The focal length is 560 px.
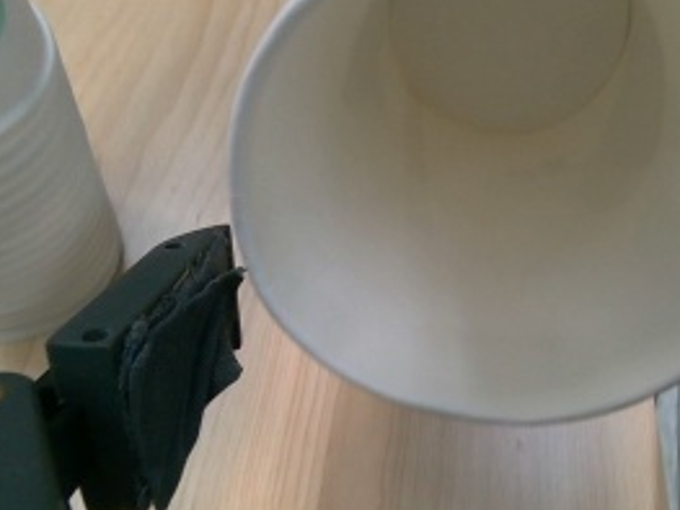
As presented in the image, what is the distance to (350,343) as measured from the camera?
3.25 inches

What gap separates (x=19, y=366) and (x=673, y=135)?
0.21m

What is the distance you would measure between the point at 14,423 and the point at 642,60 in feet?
0.35

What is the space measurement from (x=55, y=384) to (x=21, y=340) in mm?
160

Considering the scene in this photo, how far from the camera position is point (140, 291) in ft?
0.27

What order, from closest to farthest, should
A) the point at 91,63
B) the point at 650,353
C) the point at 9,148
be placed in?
the point at 650,353, the point at 9,148, the point at 91,63

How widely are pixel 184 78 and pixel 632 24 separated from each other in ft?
0.76

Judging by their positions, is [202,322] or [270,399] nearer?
[202,322]

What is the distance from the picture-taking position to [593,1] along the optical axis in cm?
9.6

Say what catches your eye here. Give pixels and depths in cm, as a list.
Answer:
- cup (531,172): 11.3 cm

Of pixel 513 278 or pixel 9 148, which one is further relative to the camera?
pixel 9 148

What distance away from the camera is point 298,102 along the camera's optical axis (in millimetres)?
79

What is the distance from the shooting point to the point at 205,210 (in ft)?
0.81

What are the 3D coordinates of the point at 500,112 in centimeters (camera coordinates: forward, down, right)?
(12.1, -3.2, 3.6)

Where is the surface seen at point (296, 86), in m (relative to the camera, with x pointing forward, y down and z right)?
(0.075, -0.022, -0.006)

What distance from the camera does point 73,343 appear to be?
70 mm

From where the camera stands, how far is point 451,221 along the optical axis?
4.16 inches

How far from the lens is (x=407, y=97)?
0.12 m
